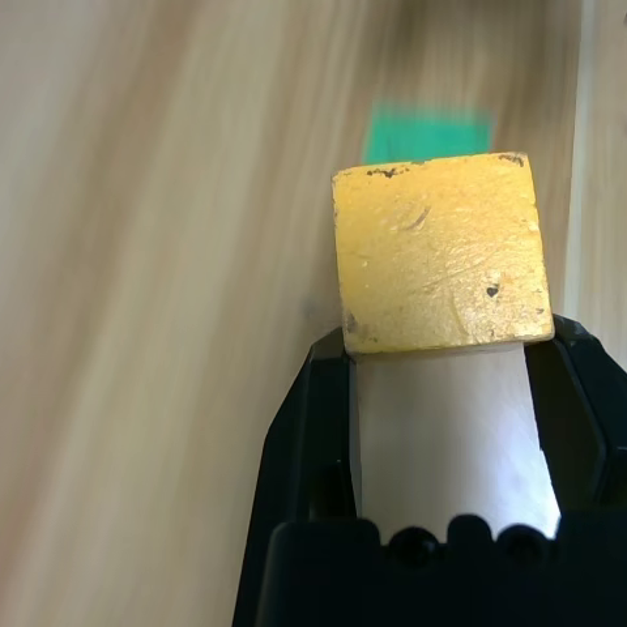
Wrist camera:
Q: If a banner gradually covered the image from the bottom up, which of the green block at (400, 136) or the yellow block at (440, 251) would be hidden first?
A: the yellow block
Q: When painting this scene from back to front, would the green block at (400, 136) be painted after the yellow block at (440, 251)?
A: no
Q: To make 'the yellow block at (440, 251) is ___ the camera than the green block at (400, 136)' false, which would you put in the blank, farther from or closer to?
A: farther from
